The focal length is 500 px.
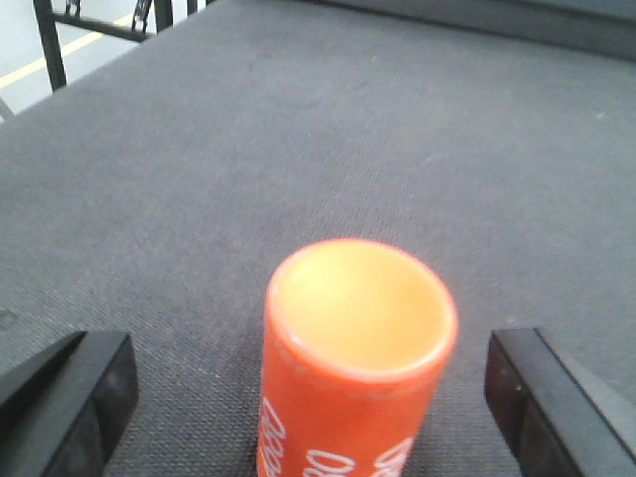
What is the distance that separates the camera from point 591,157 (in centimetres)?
37.2

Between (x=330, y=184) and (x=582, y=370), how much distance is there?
0.225 metres

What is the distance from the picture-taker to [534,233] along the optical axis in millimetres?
294

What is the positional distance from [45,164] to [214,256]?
0.421ft

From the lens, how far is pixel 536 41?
56.4 centimetres

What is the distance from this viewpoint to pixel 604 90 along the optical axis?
47.8 centimetres

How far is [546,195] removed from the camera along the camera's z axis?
327 millimetres

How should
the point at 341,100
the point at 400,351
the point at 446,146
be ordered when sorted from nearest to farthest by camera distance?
1. the point at 400,351
2. the point at 446,146
3. the point at 341,100

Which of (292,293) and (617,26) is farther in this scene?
(617,26)

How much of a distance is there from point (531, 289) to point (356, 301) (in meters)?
0.165

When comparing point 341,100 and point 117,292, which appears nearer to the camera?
point 117,292

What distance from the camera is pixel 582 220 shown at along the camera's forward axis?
0.309 metres

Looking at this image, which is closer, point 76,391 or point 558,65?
point 76,391

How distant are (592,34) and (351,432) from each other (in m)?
0.567

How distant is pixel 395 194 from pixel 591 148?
0.181m

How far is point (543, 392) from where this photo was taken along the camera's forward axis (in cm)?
8.9

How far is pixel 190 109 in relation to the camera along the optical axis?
369 millimetres

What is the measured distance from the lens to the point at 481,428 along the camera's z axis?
0.646ft

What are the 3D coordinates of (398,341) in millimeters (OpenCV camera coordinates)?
(19, 24, 118)

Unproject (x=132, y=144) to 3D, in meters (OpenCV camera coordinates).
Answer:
(-0.119, -0.061, 0.320)

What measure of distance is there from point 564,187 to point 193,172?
0.240 m

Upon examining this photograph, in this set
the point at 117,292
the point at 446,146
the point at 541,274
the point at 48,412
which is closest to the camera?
the point at 48,412

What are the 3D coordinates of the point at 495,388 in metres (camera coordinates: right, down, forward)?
(0.036, 0.031, 0.106)
